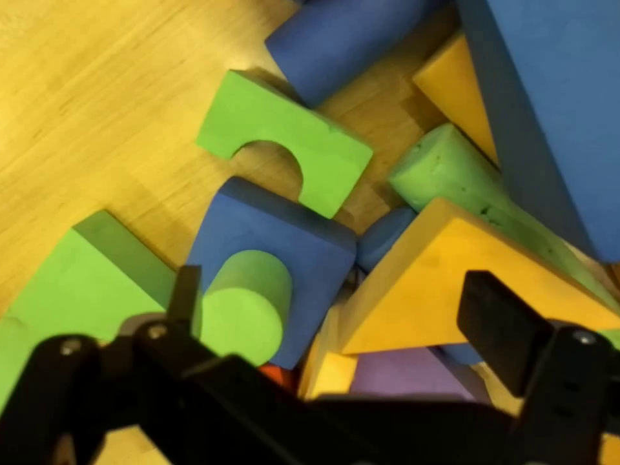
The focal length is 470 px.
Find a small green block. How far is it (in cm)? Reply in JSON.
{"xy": [296, 130], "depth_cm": 21.0}
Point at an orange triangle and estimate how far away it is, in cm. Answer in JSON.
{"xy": [433, 291], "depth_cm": 17.8}
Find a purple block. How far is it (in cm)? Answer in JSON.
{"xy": [407, 371], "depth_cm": 24.0}
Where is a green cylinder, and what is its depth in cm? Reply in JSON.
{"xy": [245, 323], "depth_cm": 19.4}
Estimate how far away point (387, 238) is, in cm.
21.8
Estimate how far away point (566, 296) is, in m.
0.170
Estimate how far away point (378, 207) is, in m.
0.253
